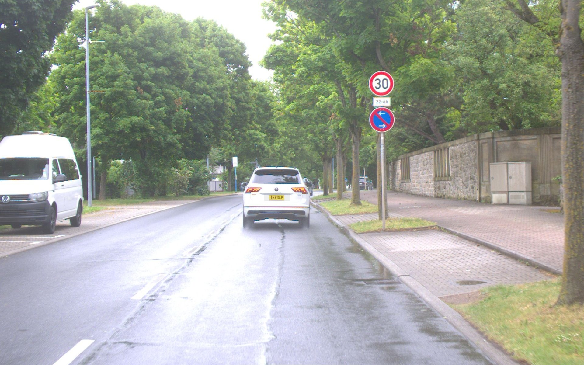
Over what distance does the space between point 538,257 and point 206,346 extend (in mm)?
7942

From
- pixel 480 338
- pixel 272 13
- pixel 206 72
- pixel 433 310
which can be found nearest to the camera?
pixel 480 338

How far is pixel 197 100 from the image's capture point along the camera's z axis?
2524 inches

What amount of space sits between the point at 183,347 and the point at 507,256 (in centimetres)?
886

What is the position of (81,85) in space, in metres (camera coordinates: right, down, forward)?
(-10.20, -4.51, 50.86)

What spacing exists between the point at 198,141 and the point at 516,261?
49.5 metres

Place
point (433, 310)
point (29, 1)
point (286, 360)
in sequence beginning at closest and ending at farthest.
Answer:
point (286, 360), point (433, 310), point (29, 1)

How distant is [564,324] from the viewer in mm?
9180

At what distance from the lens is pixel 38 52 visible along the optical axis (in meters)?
27.8

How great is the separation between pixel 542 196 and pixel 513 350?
27.2 meters

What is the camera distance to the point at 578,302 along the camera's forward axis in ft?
31.6

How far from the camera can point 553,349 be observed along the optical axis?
26.9 feet

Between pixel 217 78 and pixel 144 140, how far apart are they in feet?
35.2

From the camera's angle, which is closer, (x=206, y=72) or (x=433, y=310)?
(x=433, y=310)

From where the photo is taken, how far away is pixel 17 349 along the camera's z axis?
8842 mm

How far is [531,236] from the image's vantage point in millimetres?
19157

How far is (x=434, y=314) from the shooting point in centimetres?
1106

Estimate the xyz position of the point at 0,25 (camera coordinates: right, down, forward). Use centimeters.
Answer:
(-698, -368, 2513)

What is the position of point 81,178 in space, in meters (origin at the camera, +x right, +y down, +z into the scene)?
(-5.52, -0.02, 27.55)

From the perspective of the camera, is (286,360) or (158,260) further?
(158,260)

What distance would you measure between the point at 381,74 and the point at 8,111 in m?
9.77

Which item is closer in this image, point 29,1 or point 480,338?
point 480,338

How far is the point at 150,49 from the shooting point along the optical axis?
52779 mm
